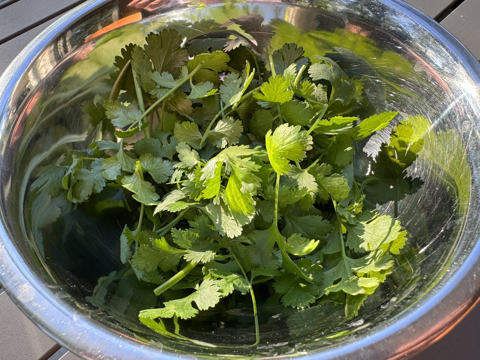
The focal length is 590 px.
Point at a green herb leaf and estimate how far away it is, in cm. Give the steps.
Location: (286, 146)
Opposite edges: (271, 166), (300, 127)
Size in the image = √((300 − 271)² + (166 − 127)²) = 49 px
Physical size ≈ 1.9 cm
Distance from the camera = focal length × physical size / size in the image = 590 × 1.9 / 49 = 22.9 cm
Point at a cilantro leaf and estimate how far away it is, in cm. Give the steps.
Location: (185, 304)
Opposite edges: (141, 316), (218, 291)
Size in the image = √((218 − 141)² + (316 − 291)²) = 81 px
Physical size ≈ 3.1 cm
Distance from the camera = focal length × physical size / size in the image = 590 × 3.1 / 81 = 22.6 cm
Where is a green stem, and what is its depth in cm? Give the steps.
Location: (252, 298)
Opposite edges: (229, 247), (259, 341)
Size in the image = √((259 − 229)² + (341 − 247)²) = 99 px
Physical size ≈ 3.9 cm
Distance from the camera = focal length × physical size / size in the image = 590 × 3.9 / 99 = 23.2 cm
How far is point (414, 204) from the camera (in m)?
0.267
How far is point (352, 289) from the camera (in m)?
0.229
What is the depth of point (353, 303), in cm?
23.1
